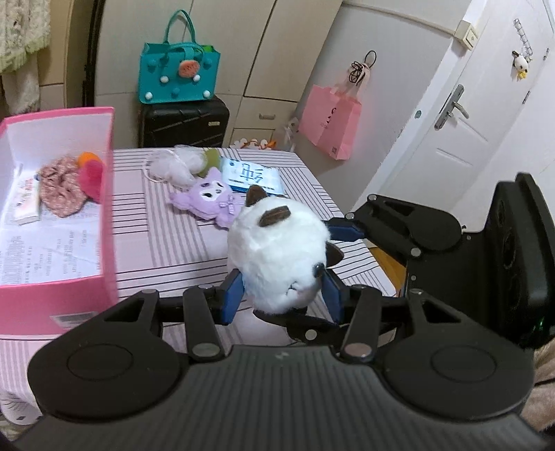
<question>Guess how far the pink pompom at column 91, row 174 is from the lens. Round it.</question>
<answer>29 centimeters</answer>
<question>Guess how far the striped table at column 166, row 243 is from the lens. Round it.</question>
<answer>32 centimeters</answer>
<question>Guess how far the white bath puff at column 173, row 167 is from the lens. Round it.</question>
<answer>37 centimeters</answer>
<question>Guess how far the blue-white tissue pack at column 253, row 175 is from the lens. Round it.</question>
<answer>46 centimeters</answer>
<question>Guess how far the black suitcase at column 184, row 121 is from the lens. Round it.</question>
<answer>87 centimeters</answer>
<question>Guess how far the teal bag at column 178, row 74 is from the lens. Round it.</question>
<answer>76 centimeters</answer>
